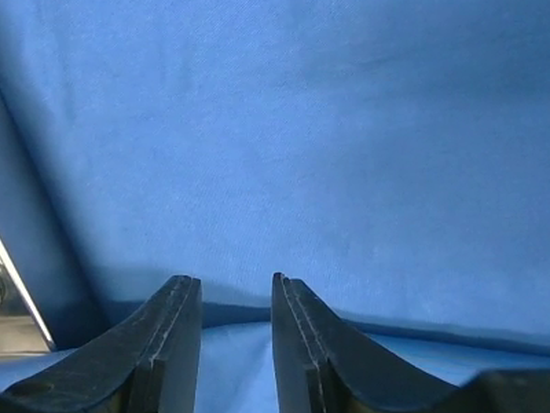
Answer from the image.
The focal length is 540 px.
(1) Depth of the spot at pixel 246,277 from the viewer?
Solution: 25.2 cm.
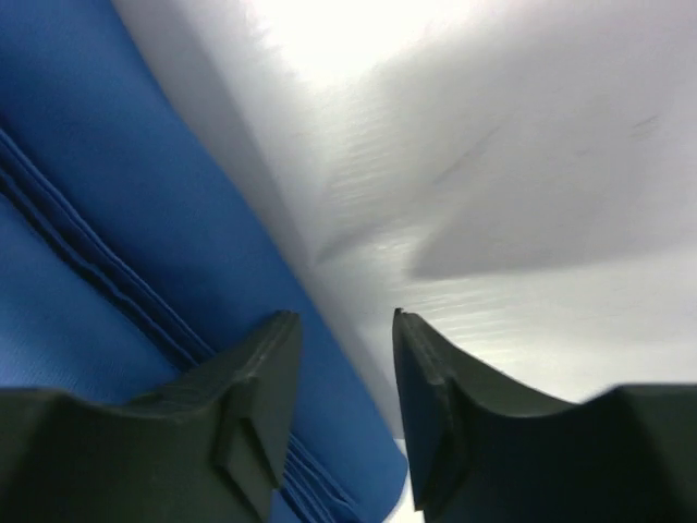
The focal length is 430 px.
(2) Depth of the spot at pixel 553,349 from the viewer?
Solution: 16.2 cm.
